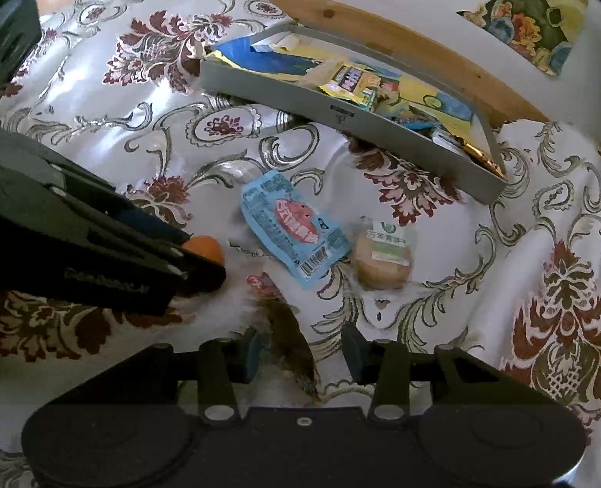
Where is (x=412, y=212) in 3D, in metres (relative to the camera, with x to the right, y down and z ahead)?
(0.100, -0.029, 0.244)

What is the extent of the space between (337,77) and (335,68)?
0.033 m

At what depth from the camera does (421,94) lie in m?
0.390

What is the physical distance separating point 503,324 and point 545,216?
14.1 centimetres

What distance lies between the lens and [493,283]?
0.612 feet

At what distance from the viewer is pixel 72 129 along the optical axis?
8.33 inches

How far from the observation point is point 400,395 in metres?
0.059

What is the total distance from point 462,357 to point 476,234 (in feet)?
0.694

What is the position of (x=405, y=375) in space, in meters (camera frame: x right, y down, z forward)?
(0.029, 0.036, 0.070)

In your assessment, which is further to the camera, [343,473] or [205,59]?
[205,59]

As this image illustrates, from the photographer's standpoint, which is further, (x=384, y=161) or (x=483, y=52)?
(x=483, y=52)

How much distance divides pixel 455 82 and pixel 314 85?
304mm

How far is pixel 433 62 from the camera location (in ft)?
1.276

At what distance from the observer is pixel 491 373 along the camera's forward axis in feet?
0.209

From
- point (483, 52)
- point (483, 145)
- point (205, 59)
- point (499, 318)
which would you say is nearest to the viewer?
point (499, 318)

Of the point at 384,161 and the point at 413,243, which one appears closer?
the point at 413,243

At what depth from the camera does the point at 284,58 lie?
14.47 inches

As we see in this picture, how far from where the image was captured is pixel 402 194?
24.8 cm

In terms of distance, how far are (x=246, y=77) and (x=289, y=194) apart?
0.142 metres

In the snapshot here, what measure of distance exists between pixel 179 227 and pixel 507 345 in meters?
0.248

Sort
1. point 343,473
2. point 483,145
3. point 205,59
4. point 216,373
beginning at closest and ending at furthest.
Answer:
point 343,473 → point 216,373 → point 205,59 → point 483,145

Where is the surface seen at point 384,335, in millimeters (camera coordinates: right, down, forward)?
(56, 60, 179)

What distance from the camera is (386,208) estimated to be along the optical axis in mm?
246
